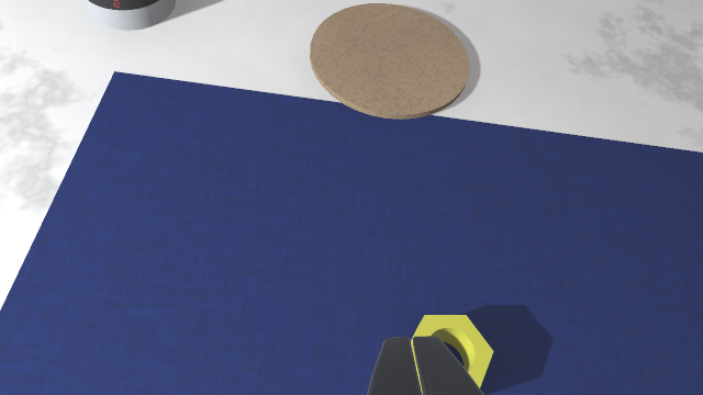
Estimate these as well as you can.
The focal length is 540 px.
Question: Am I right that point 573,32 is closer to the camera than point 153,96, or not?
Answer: no

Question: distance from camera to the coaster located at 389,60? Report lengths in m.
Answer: 0.34 meters

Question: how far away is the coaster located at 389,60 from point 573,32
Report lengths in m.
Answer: 0.14 meters

